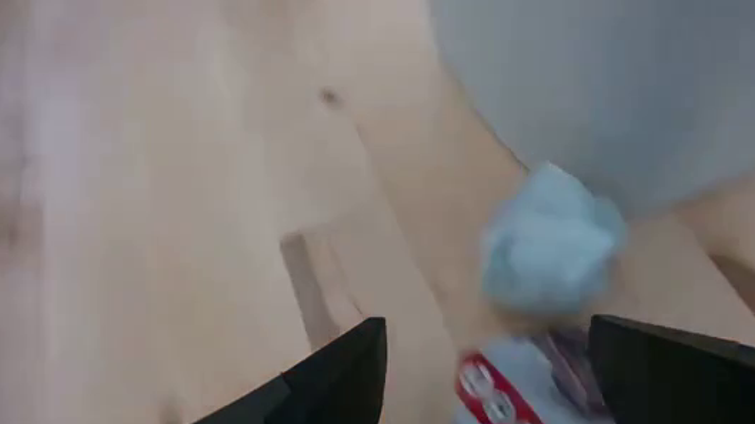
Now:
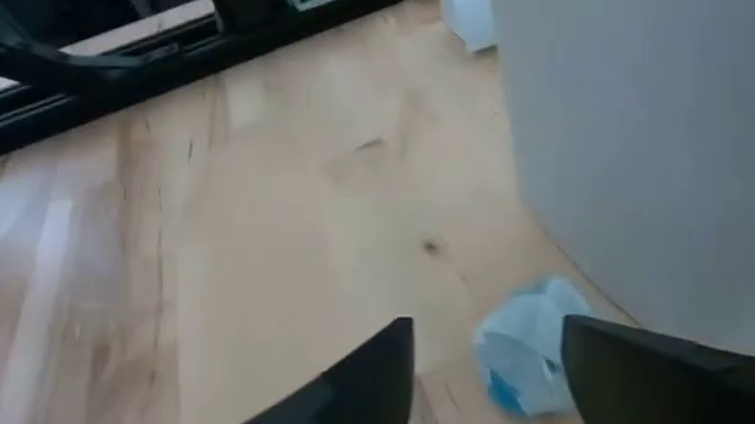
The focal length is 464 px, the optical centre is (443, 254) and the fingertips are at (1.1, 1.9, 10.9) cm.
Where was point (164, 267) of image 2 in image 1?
[25, 119]
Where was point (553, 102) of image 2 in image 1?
out of view
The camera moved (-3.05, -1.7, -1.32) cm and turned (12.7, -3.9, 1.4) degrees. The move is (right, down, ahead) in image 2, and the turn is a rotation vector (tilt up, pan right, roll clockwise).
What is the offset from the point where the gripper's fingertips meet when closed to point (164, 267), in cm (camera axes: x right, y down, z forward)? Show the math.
In image 1: (25, 119)
Lens distortion: small
Without the rotation = (25, 119) rotated by (-12.7, 3.9, -1.4) degrees = (90, 239)
Shift in x = 90 − 164 = -74 px
Pixels from centre = 90 − 443 = -353 px
Depth = (focal length × move right − pixels from centre × move ahead) / shift = (464 × (-3.05) − (-353) × (-1.32)) / (-74) = (-1415.2 − 465.96) / (-74) = -1881.16 / (-74) = 25.4 cm
Right of the camera ≈ -15.4 cm
Down from the camera ≈ 0.7 cm
Offset = (right, down, depth) − fingertips = (-15.4, 0.7, 25.4) − (1.1, 1.9, 10.9) = (-16.5, -1.2, 14.5) cm
Would the fingertips close on that exact spot? no
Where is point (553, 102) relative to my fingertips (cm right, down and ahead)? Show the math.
In image 1: out of view, so can't triangulate
Depth ≈ 15.2 cm
Right of the camera = (x − centre x) × depth / focal length = (553 − 443) × 15.2 / 464 = 3.6 cm
Down from the camera = (y − centre y) × depth / focal length = (102 − 254) × 15.2 / 464 = -5.0 cm
Offset = (right, down, depth) − fingertips = (3.6, -5.0, 15.2) − (1.1, 1.9, 10.9) = (2.5, -6.9, 4.3) cm
Would the fingertips close on that exact spot? no
